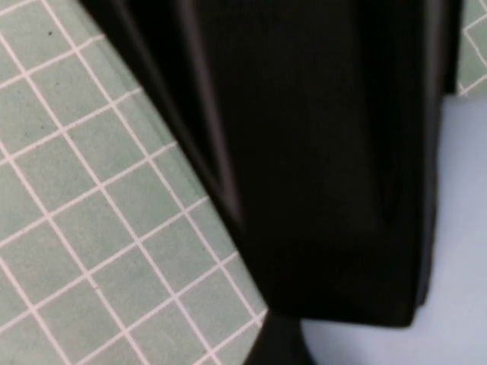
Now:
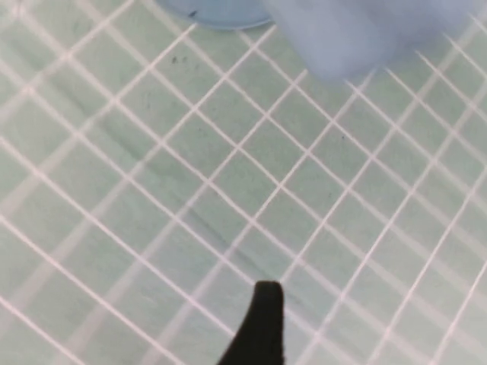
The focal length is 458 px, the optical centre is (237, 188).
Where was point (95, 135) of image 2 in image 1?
[165, 161]
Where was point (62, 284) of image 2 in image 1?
[91, 303]
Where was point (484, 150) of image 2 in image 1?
out of view
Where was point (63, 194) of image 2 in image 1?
[118, 212]
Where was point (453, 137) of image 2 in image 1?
out of view
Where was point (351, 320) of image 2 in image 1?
out of view
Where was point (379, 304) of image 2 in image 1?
out of view
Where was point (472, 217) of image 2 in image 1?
out of view
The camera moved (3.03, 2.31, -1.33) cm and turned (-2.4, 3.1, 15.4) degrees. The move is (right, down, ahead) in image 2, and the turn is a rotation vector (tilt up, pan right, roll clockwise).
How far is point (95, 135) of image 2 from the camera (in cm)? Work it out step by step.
In image 1: (165, 161)
Lens distortion: small
Without the rotation = (165, 161) rotated by (2.4, -3.1, -15.4) degrees = (132, 165)
Parallax in x = 132 - 95 = 37 px
Pixels from centre = 132 - 237 = -105 px
Depth = (focal length · move right - pixels from centre · move ahead) / parallax = (458 · 3.03 - (-105) · (-1.33)) / 37 = (1387.74 - 139.65) / 37 = 1248.09 / 37 = 33.7 cm
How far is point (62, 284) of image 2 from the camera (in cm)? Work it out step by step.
In image 1: (91, 303)
Lens distortion: small
Without the rotation = (91, 303) rotated by (2.4, -3.1, -15.4) degrees = (99, 323)
Parallax in y = 323 - 284 = 39 px
Pixels from centre = 323 - 188 = 135 px
Depth = (focal length · move down - pixels from centre · move ahead) / parallax = (458 · 2.31 - 135 · (-1.33)) / 39 = (1057.98 - (-179.55)) / 39 = 1237.53 / 39 = 31.7 cm
